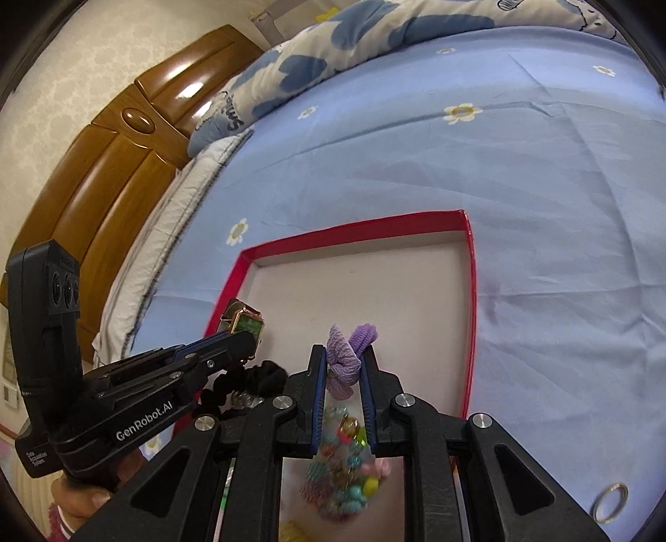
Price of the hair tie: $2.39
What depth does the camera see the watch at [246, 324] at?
7.0 inches.

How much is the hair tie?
The hair tie costs $2.39.

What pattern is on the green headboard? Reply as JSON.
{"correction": "The headboard is brown, not green, and has carved panels rather than a printed pattern."}

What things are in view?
Bed, headboard, bedding, box, watch, hair ties, beads, ring, gripper

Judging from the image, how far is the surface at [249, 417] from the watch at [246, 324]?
4.5 inches.

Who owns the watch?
The photo can't show who owns the watch.

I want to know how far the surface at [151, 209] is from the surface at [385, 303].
38.6 inches.

